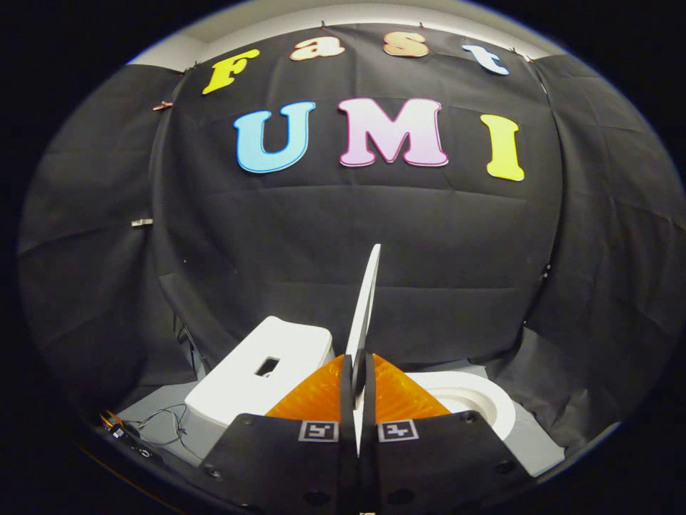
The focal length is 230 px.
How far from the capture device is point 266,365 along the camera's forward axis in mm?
389

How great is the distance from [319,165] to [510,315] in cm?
104.2

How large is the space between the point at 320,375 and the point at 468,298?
846 millimetres

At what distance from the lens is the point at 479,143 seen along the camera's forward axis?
63.5 cm

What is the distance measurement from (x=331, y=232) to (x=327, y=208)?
0.317ft

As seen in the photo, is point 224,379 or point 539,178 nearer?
point 224,379

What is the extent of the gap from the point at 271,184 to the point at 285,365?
2.236 ft

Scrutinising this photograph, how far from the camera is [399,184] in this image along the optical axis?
0.72 metres

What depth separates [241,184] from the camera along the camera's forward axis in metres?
0.80

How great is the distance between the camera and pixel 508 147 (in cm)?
61.2

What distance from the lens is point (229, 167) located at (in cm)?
78.9

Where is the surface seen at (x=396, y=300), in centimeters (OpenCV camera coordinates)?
(19.4, 17.8, 82.8)

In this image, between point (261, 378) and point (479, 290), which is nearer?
point (261, 378)

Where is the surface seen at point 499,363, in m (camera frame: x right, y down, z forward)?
(0.823, 0.645, 0.917)

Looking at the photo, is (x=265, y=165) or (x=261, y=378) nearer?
(x=261, y=378)

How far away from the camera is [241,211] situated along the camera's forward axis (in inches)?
32.62

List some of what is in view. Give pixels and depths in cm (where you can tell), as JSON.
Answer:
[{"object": "grey floor", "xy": [532, 443]}, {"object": "white toilet tank", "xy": [253, 379], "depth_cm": 34.4}, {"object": "toilet lid", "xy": [368, 301]}, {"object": "white toilet seat", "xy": [481, 404]}]

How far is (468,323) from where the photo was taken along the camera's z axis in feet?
2.72
